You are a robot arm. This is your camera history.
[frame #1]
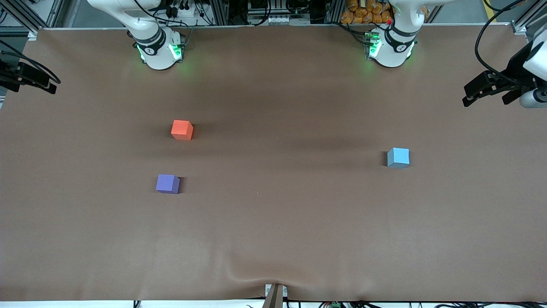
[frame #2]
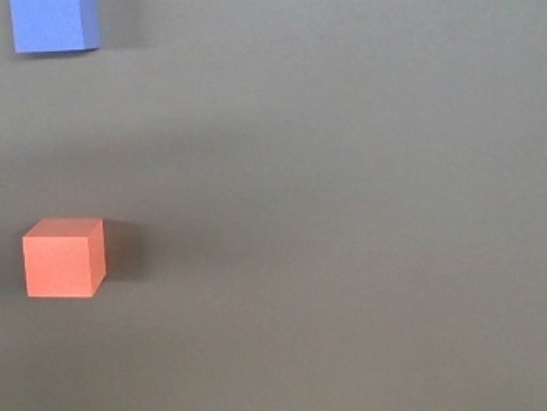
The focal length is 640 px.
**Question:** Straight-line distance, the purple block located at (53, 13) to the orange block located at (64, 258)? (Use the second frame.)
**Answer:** 9 inches

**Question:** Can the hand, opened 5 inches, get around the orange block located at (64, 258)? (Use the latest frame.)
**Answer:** Yes

